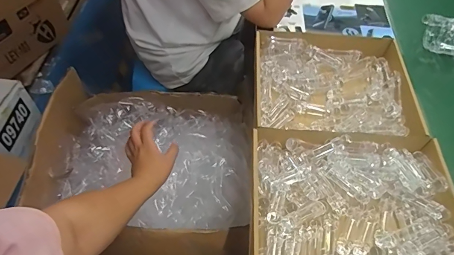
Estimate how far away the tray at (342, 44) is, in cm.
67.8
